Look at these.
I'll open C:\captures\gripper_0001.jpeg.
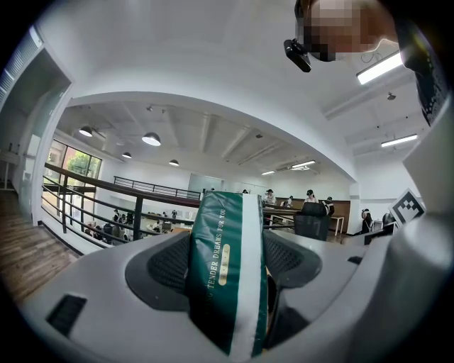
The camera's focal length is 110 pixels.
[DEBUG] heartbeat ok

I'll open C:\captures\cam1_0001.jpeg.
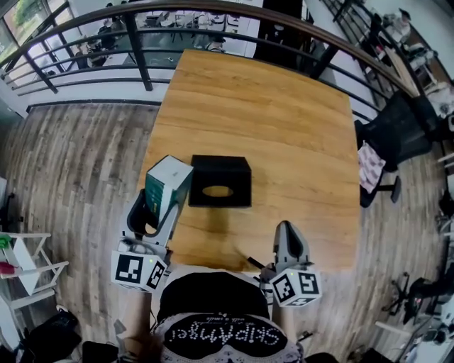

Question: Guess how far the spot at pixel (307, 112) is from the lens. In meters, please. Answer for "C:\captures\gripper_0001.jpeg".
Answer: ~1.77m

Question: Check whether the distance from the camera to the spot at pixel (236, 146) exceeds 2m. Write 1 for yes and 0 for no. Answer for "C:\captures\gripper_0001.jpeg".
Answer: 1

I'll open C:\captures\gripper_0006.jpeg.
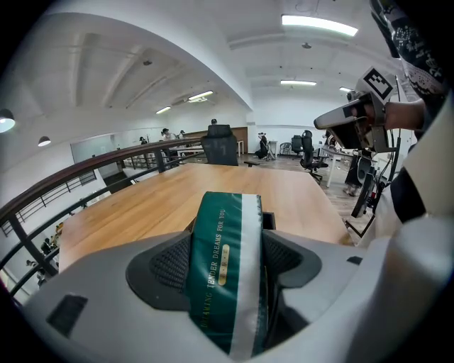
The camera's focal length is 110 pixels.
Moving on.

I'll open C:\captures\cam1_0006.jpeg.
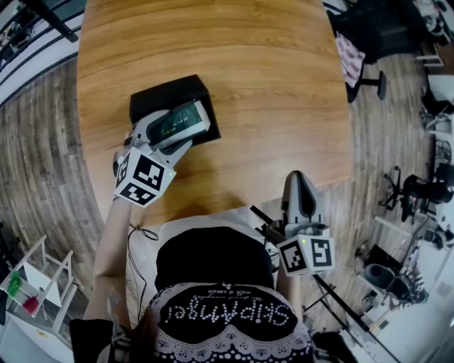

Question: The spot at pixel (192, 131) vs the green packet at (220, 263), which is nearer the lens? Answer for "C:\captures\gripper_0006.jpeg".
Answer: the green packet at (220, 263)

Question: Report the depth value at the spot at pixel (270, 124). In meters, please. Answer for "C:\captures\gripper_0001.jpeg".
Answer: ~1.34m

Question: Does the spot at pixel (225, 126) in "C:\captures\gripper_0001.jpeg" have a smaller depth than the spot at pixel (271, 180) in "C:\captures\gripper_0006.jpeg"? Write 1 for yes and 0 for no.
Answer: 0

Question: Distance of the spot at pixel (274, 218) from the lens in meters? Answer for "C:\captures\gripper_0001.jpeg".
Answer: ~2.99m

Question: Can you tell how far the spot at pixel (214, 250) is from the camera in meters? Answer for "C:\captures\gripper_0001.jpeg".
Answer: ~0.08m

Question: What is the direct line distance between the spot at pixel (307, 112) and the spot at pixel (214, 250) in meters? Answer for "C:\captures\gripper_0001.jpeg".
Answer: ~2.90m

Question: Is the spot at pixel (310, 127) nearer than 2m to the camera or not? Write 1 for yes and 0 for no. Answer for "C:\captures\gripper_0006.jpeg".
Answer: 0

